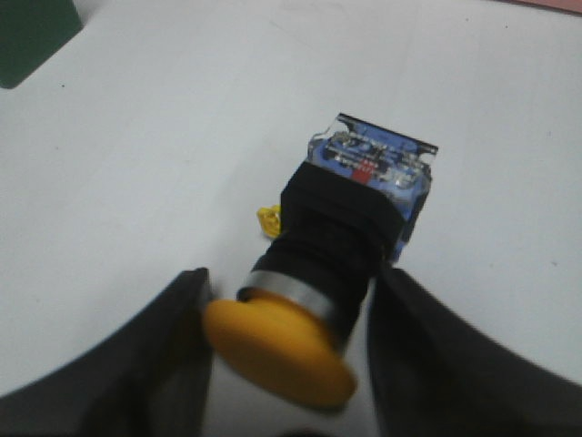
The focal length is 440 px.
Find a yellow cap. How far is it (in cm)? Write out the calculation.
Pixel: (279, 346)
Edges: (208, 305), (354, 388)
Size in pixels = √((354 - 208)² + (388 - 305)²) = 168 px
Physical size ≈ 3.8 cm
Distance = focal length × physical size / size in pixels = 440 × 3.8 / 168 = 10.0 cm
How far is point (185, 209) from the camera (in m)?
0.152
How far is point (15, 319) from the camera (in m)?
0.130
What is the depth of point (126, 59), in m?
0.199
